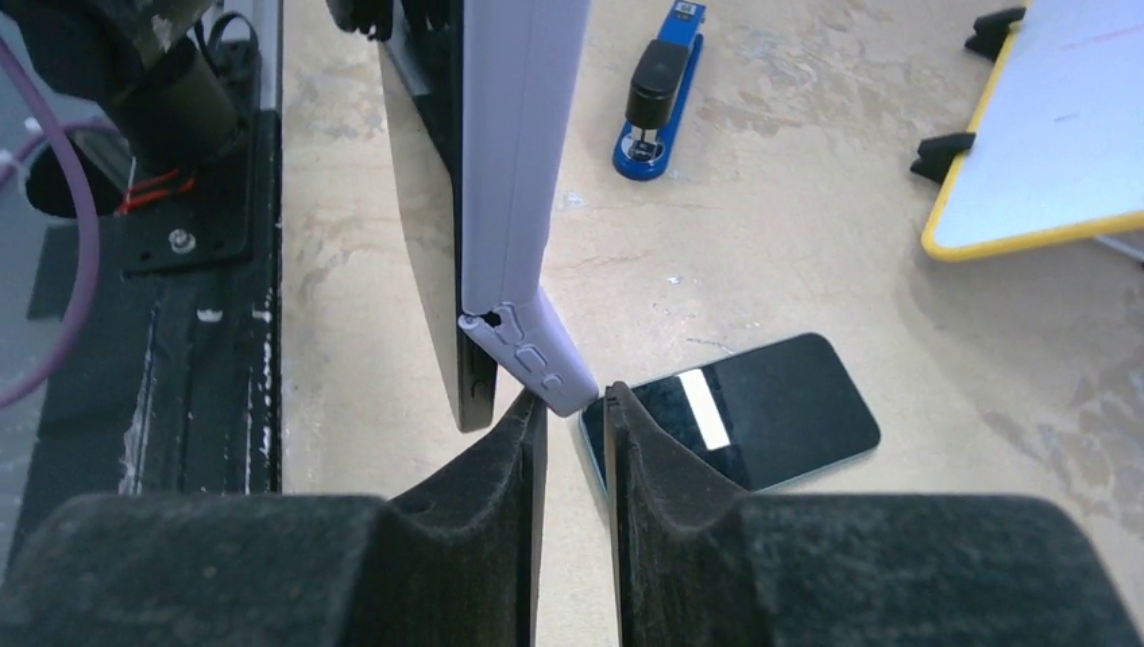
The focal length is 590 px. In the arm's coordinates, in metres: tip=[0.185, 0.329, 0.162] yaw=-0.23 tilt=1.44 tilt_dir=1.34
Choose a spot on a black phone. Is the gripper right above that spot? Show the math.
Black phone: at (764, 410)
Where the gripper would land: (578, 528)
Offset right in the picture ≈ 0.094 m
Offset up in the picture ≈ 0.057 m
Picture right, in the arm's axes = (cos(yaw), sin(yaw)) = (cos(-0.23), sin(-0.23)) = (0.974, -0.228)
Picture up, in the arm's axes = (-sin(yaw), cos(yaw)) = (0.228, 0.974)
Move = offset right × picture right + offset up × picture up = 0.094 × (0.974, -0.228) + 0.057 × (0.228, 0.974) = (0.105, 0.034) m
Target = tip + move = (0.185, 0.329) + (0.105, 0.034) = (0.290, 0.363) m
Distance to move = √(0.105² + 0.034²) = 0.110 m
Lined up (within 0.02 m)? 0.110 ≥ 0.02, so no
